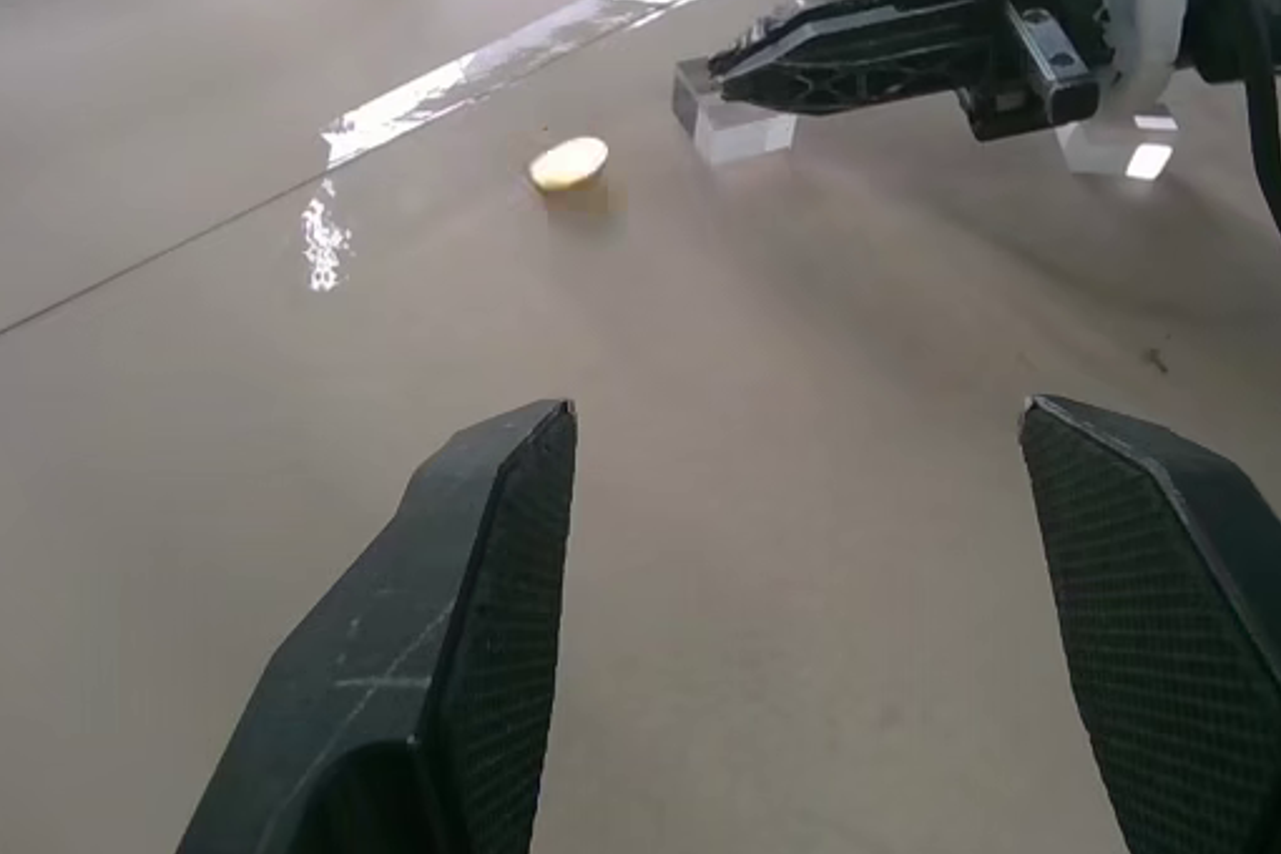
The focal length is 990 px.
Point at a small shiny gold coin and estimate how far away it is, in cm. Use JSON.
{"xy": [571, 164], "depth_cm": 29.4}
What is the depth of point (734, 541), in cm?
22.4
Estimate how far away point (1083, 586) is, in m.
0.09
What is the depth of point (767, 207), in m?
0.29
